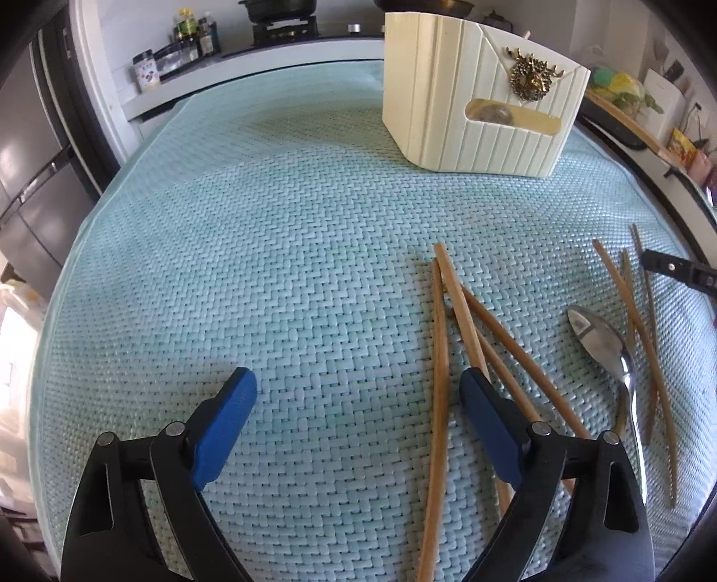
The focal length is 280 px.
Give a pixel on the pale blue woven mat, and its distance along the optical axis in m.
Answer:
[278,251], 0.156 m

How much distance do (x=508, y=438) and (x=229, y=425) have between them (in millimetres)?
92

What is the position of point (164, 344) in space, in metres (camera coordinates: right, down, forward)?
(-0.107, 0.026, 0.125)

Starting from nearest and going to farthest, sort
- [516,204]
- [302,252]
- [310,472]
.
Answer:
[310,472] < [302,252] < [516,204]

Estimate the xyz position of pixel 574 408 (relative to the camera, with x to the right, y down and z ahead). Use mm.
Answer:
(113, 58, 101)

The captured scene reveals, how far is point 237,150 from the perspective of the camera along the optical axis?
0.750 feet

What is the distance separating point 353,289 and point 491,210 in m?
0.118

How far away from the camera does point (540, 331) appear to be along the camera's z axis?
12.6 centimetres

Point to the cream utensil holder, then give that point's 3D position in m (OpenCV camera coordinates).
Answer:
(480, 103), at (0.086, -0.135, 0.144)

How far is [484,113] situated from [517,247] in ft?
0.330

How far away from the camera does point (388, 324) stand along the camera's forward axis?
0.431ft

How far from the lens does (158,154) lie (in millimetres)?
253

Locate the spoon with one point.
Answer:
(605,345)

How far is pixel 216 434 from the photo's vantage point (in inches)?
2.86

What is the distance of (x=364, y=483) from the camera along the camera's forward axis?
9.3 cm

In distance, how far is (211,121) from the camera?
0.289 m

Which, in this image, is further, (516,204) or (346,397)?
(516,204)

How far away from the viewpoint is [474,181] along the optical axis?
7.69 inches

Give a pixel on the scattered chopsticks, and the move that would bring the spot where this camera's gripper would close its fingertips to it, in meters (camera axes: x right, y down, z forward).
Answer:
(464,313), offset (0.051, -0.027, -0.007)

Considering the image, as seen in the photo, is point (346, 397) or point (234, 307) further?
point (234, 307)

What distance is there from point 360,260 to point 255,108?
0.315m
